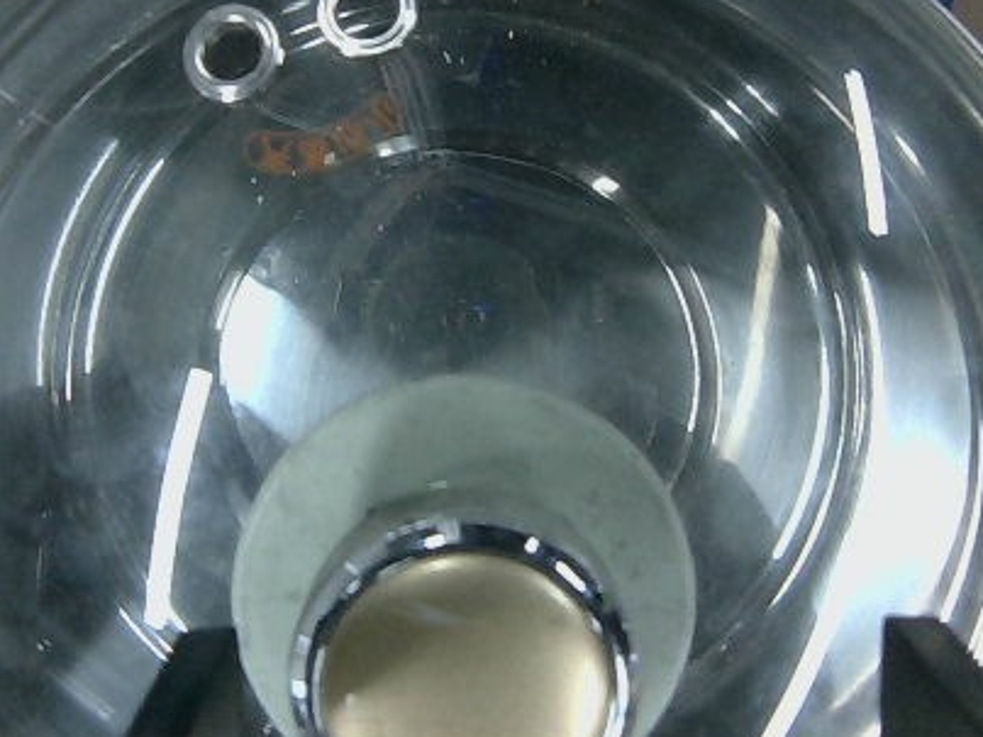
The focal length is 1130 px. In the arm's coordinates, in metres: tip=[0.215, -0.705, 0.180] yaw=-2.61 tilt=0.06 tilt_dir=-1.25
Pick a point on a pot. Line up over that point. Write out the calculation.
Pot: at (398, 50)
Where the gripper would land: (554, 652)
Gap right in the image ≈ -0.023 m
Gap up in the image ≈ 0.091 m
Image right, in the arm's axes = (cos(yaw), sin(yaw)) = (cos(-2.61), sin(-2.61)) = (-0.862, -0.507)
Image up, in the arm's axes = (-sin(yaw), cos(yaw)) = (0.507, -0.862)
Move = gap right × image right + gap up × image up = -0.023 × (-0.862, -0.507) + 0.091 × (0.507, -0.862) = (0.066, -0.067) m
New position = tip + move = (0.215, -0.705) + (0.066, -0.067) = (0.281, -0.772) m
Distance to move = √(0.066² + (-0.067)²) = 0.094 m
Lined up to begin with (within 0.02 m)? 0.094 ≥ 0.02, so no
